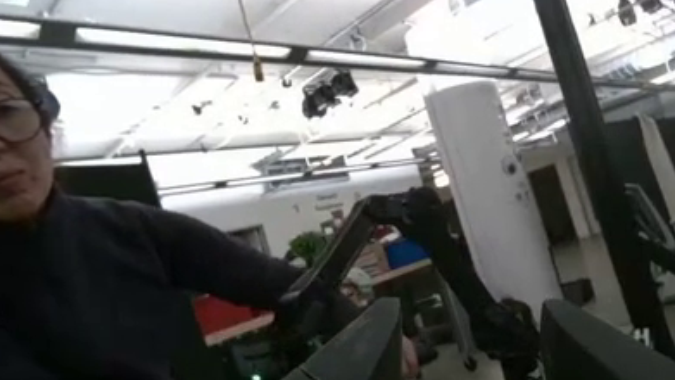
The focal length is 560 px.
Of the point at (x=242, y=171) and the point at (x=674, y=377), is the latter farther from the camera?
no
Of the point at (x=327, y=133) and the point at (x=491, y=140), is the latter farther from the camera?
no
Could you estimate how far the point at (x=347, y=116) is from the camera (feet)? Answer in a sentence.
Its depth is about 17.3 ft.
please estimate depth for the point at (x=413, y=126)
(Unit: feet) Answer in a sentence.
The camera is 17.7 ft from the point at (x=413, y=126).
